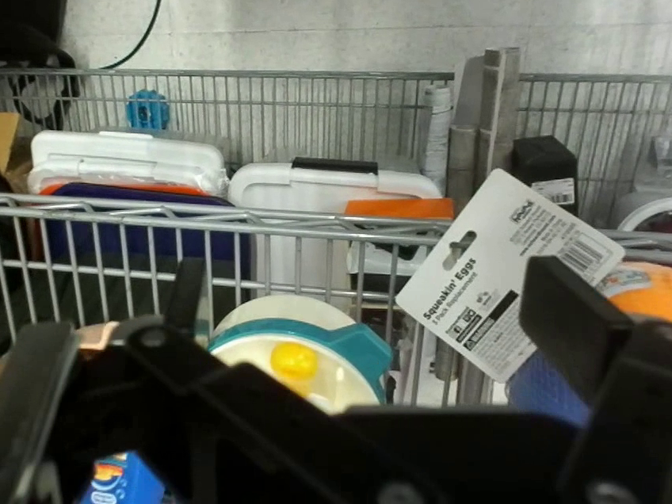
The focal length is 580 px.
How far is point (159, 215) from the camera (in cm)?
39.8
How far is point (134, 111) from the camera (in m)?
1.066
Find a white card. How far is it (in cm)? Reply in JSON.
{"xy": [460, 295], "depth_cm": 33.4}
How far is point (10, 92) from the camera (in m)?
1.072
